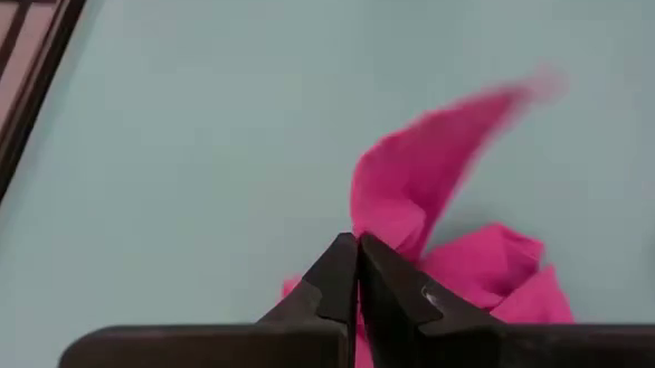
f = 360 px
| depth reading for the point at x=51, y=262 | 35 cm. |
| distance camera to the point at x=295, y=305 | 6 cm. |
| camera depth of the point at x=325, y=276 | 8 cm. |
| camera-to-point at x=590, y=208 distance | 32 cm. |
